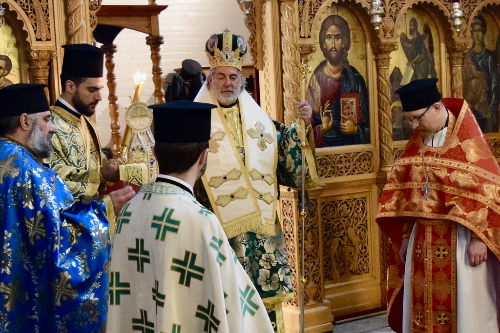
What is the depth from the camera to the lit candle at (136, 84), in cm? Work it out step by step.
Edge pixels: (137, 70), (135, 102)
Actual size parallel to the image plane: about 24.2 cm
Size in the image = sqrt((137 - 135)^2 + (102 - 70)^2) = 32 px
Focal length: about 670 px
Depth = focal length * actual size / size in the image = 670 * 24.2 / 32 = 506.7 cm
